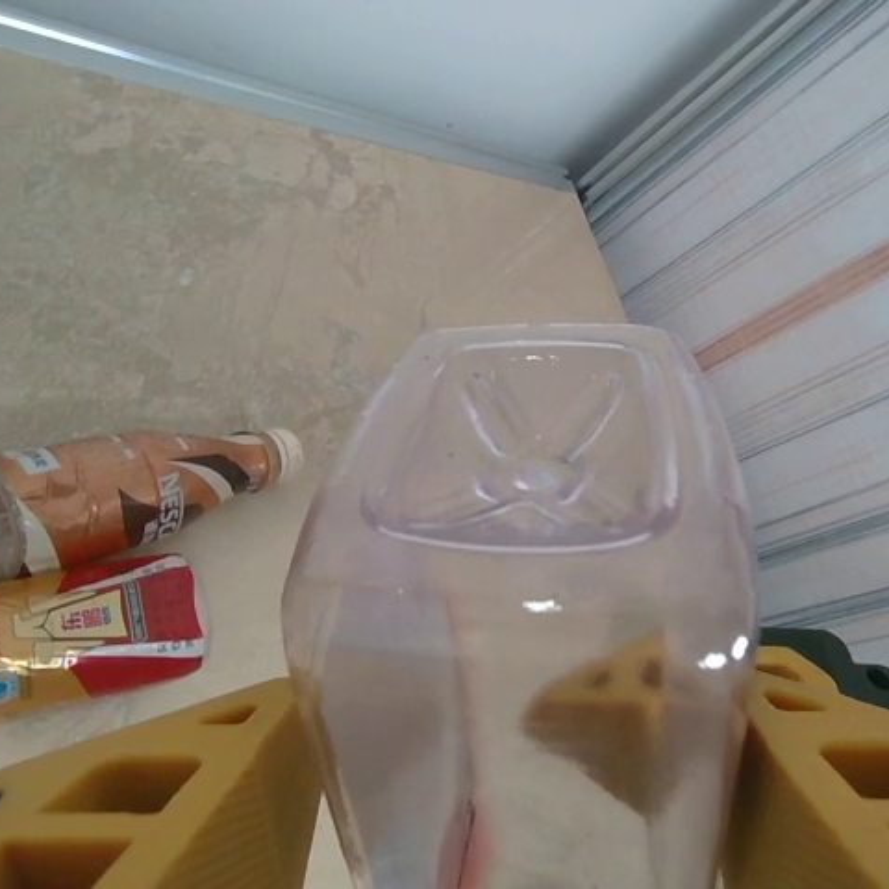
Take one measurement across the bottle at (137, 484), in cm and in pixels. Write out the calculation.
True size ≈ 5.5 cm
Opposite edges: (129, 431), (147, 543)
Apparent size = √((147 - 129)² + (543 - 431)²) = 113 px
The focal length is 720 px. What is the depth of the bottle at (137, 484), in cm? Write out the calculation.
Distance from the camera = focal length × true size / apparent size = 720 × 5.5 / 113 = 35.0 cm
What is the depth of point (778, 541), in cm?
76.6
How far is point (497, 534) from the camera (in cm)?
7.7
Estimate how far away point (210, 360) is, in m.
0.454
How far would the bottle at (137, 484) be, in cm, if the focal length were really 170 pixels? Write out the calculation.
Distance from the camera = focal length × true size / apparent size = 170 × 5.5 / 113 = 8.3 cm
